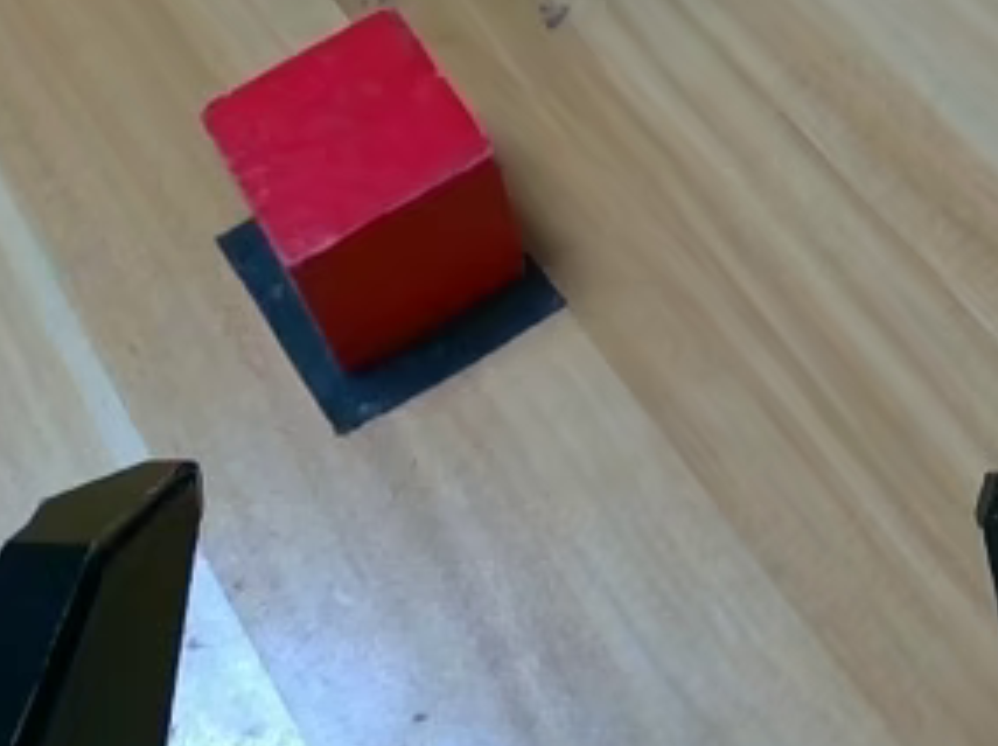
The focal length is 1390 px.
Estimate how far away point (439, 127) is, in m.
0.224
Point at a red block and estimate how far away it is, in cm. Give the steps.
Pixel: (365, 169)
Opposite edges: (302, 56), (448, 315)
Apparent span = sqrt((448 - 302)^2 + (315 - 56)^2) = 297 px
True span: about 5.1 cm
Distance = focal length * true span / apparent span = 1390 * 5.1 / 297 = 23.9 cm
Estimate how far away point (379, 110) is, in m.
0.228
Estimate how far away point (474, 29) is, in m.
0.278
